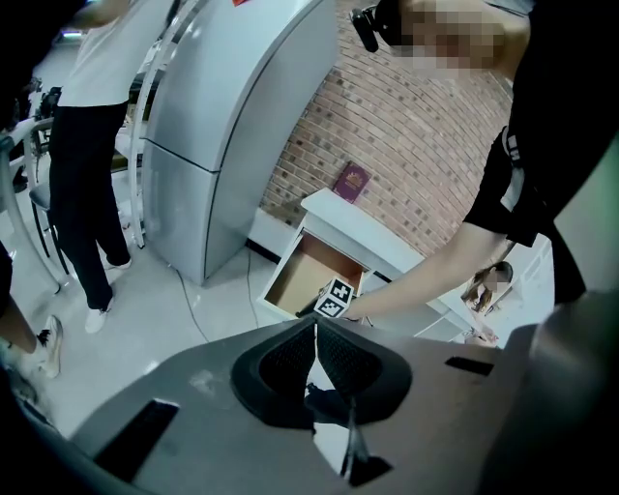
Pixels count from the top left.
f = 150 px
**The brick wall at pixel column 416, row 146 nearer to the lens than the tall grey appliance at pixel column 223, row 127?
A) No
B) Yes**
A) No

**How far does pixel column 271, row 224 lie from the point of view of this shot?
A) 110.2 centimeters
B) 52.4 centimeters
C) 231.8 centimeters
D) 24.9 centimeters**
A) 110.2 centimeters

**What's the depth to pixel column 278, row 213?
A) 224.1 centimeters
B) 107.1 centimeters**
B) 107.1 centimeters

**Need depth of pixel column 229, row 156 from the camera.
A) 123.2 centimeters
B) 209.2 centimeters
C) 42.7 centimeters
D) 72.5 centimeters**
C) 42.7 centimeters

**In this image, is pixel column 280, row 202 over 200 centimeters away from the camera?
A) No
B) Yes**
A) No

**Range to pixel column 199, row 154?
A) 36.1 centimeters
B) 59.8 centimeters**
A) 36.1 centimeters

